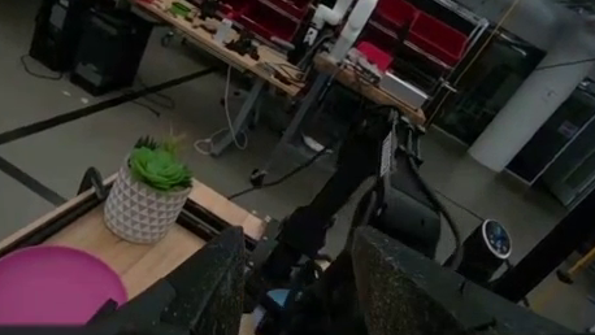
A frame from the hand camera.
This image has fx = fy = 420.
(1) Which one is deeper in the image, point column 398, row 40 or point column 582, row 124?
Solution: point column 582, row 124
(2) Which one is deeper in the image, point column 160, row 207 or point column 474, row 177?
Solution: point column 474, row 177
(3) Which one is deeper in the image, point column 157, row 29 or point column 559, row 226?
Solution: point column 157, row 29
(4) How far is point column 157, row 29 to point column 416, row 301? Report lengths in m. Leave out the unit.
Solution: 5.2
